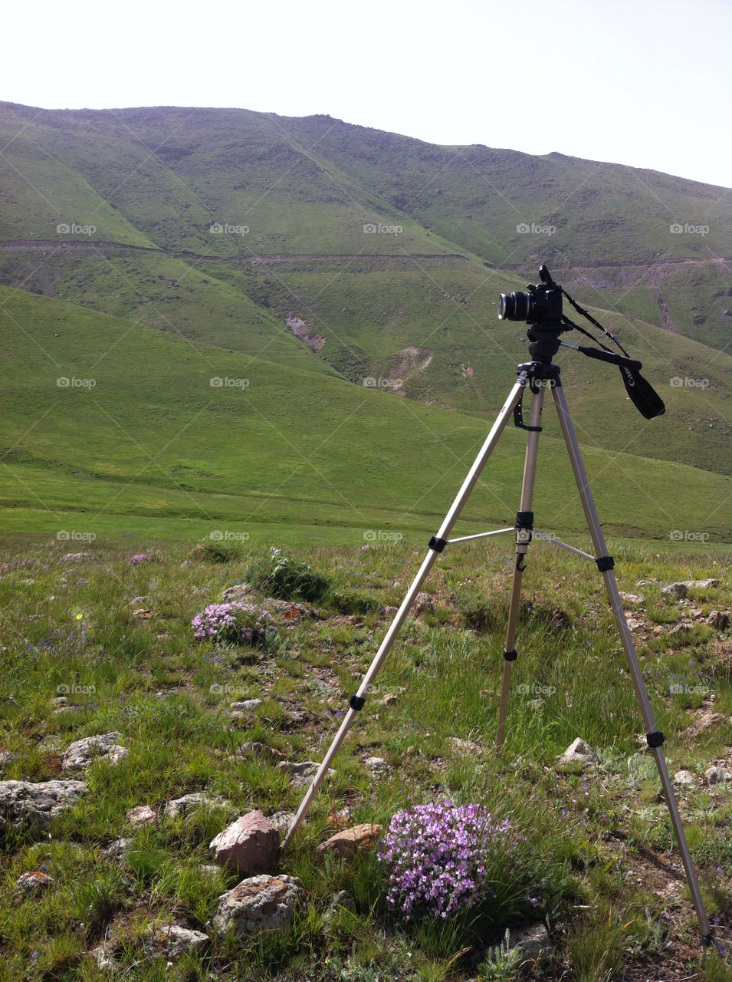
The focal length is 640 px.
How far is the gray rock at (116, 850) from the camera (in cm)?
363.3
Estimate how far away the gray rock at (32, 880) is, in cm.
335.4
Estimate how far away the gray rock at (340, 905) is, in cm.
340.6
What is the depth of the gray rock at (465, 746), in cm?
520.7
